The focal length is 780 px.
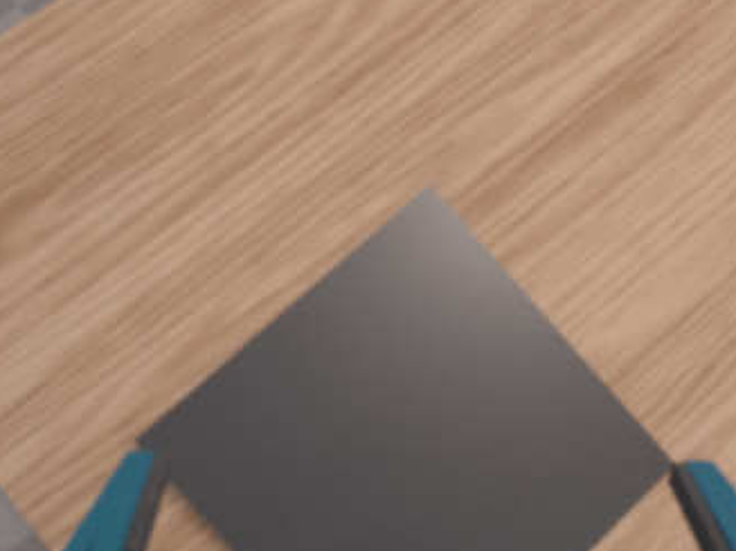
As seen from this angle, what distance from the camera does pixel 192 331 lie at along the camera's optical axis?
0.20 meters

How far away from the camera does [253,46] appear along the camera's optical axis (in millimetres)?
209

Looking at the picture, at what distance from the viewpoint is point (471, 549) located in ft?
0.63

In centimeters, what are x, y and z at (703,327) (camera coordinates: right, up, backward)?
(9.2, -1.4, -21.4)

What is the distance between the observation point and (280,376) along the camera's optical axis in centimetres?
19.3

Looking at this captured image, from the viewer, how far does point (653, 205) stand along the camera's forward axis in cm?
21.7

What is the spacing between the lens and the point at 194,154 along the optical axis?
203 millimetres

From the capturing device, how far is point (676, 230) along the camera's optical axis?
21.7cm

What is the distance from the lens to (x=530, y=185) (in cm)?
21.3
